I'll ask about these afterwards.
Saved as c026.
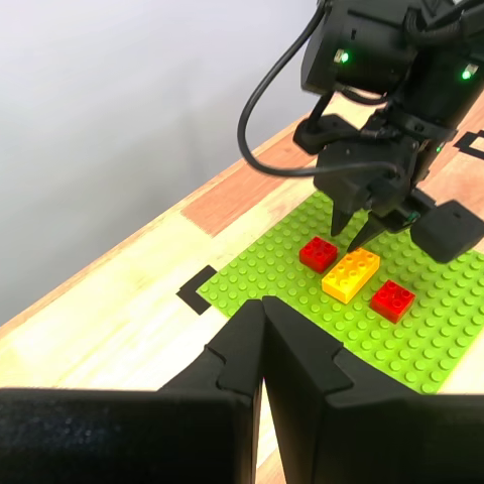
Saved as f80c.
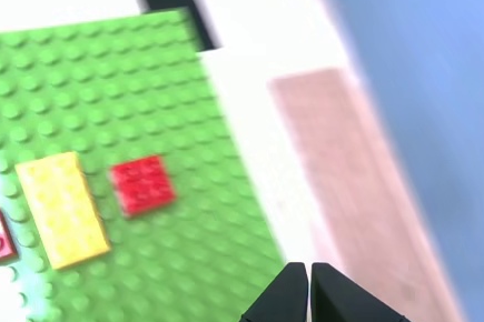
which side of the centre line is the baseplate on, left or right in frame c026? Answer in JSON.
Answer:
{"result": "right"}
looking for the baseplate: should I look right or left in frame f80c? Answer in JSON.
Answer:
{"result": "left"}
